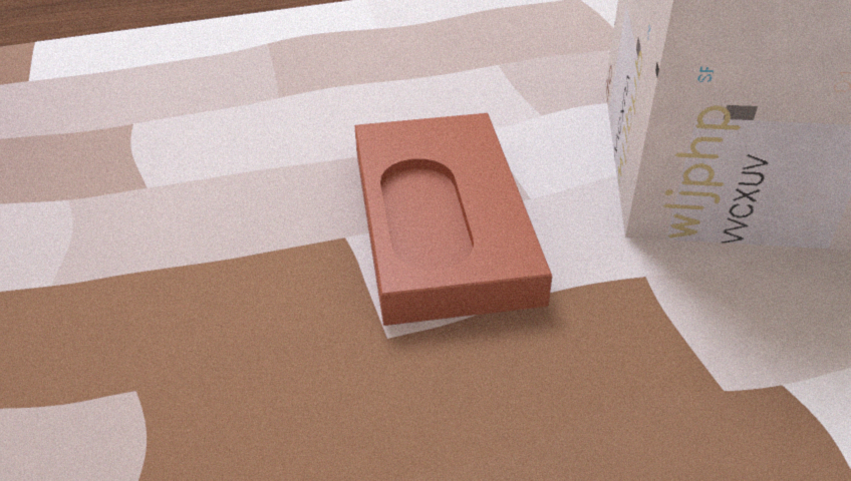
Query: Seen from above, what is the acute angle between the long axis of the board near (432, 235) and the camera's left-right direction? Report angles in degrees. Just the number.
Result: 81
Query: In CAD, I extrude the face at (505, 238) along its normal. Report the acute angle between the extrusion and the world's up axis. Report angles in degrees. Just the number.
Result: 0
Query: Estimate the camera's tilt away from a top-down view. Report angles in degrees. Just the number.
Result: 49
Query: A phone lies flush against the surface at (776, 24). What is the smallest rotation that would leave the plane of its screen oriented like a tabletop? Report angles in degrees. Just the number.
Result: 90
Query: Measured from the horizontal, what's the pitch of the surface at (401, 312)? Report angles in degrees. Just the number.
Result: 90
